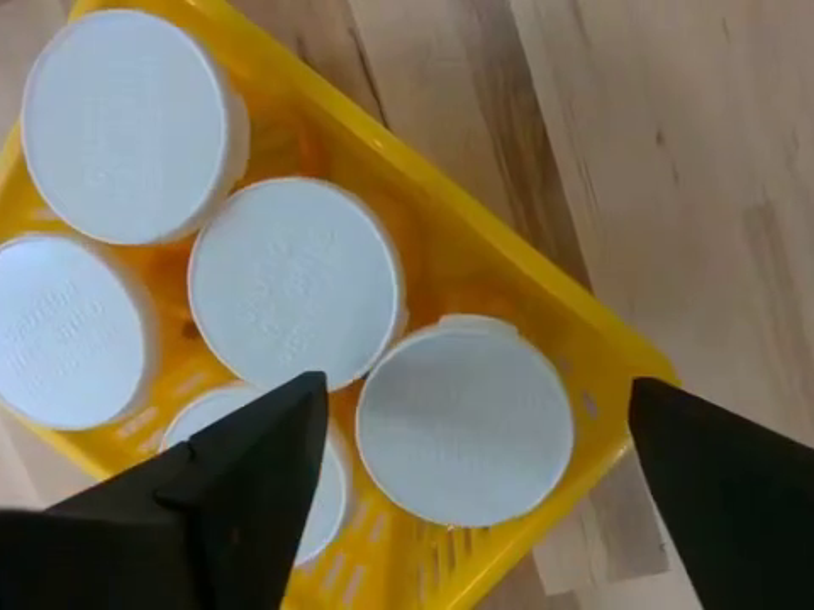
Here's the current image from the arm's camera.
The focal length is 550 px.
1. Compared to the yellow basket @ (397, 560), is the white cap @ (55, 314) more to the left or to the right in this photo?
left
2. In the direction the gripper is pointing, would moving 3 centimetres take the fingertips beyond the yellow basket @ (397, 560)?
yes
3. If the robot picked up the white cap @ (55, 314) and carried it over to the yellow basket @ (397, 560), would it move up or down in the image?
down
